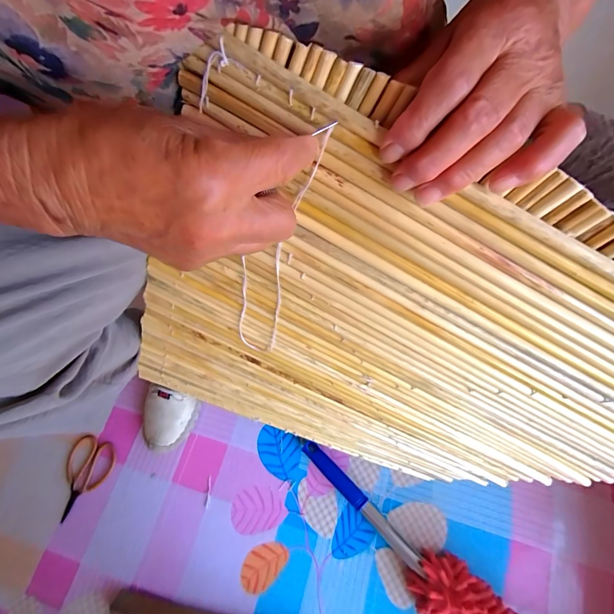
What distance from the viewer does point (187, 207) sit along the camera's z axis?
143 millimetres

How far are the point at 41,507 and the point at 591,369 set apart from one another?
71.2cm

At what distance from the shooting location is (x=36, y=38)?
0.153 metres

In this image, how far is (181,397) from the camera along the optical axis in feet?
1.714

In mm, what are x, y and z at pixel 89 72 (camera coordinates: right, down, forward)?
(-112, -120, 171)

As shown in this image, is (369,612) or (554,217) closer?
(554,217)

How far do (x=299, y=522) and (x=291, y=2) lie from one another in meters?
0.583

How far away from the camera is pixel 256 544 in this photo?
0.499 m

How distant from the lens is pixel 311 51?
0.176 metres

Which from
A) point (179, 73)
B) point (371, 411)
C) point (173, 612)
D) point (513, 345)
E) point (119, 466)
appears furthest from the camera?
point (119, 466)

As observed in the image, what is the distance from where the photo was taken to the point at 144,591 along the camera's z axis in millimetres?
481

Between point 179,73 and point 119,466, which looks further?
point 119,466

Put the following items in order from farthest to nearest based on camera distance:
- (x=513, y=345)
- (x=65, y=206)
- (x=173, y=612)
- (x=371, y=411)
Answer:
(x=173, y=612), (x=371, y=411), (x=513, y=345), (x=65, y=206)

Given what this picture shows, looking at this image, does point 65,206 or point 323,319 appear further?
point 323,319

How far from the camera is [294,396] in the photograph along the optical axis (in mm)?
412

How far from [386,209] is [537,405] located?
0.209m

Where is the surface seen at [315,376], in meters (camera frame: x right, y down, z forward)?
(0.008, 0.075, 0.369)

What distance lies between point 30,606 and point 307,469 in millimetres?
425

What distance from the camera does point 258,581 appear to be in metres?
0.484

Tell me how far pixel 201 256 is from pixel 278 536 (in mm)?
492

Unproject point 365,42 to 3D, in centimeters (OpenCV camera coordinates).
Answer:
(3.2, -14.8, 18.9)

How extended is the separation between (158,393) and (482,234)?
490 millimetres

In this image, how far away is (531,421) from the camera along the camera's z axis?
302 millimetres
